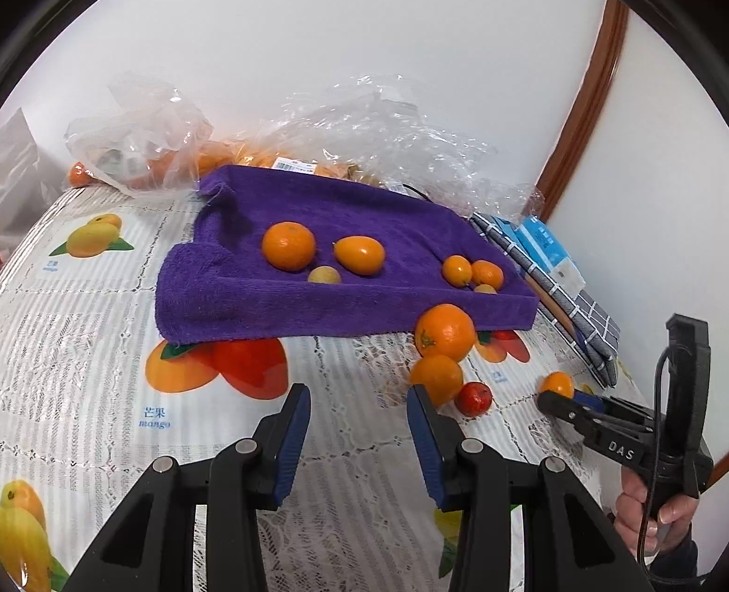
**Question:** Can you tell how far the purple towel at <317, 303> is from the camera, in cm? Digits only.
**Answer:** 16.4

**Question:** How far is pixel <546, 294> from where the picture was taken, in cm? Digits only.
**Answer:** 34.1

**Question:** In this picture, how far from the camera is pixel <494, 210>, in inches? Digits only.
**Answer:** 22.3

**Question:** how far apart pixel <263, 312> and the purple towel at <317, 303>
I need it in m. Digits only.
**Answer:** 0.031

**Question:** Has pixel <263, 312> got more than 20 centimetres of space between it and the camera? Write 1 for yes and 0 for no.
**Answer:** 0

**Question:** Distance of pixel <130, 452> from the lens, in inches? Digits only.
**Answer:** 3.2

